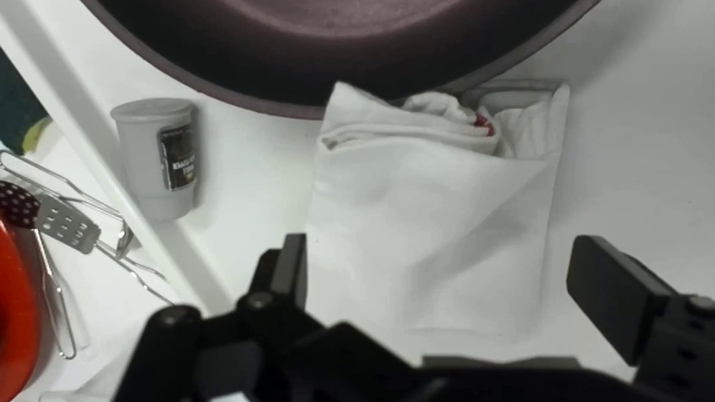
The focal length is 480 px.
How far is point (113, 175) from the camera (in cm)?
30.7
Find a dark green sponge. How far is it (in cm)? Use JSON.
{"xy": [0, 93], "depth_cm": 31.5}
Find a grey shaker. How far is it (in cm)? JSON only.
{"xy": [150, 156], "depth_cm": 28.3}
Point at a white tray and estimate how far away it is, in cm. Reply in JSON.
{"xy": [661, 175], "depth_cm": 25.6}
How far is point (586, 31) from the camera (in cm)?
24.3
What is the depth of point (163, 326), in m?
0.101
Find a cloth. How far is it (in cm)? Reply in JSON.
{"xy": [430, 234], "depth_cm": 21.8}
